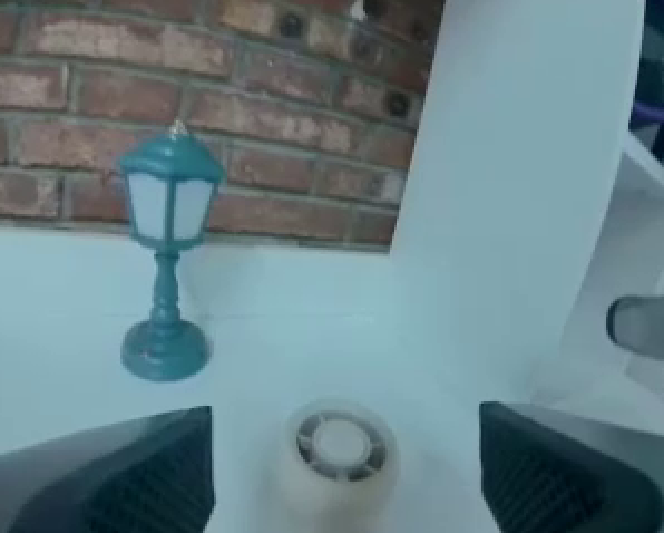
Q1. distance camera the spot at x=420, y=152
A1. 380 mm

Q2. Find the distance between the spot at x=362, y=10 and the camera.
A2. 378 mm

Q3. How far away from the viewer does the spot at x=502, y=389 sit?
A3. 273 mm

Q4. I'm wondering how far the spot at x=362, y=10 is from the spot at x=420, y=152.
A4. 219 mm

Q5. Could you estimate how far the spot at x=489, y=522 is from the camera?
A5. 196 mm

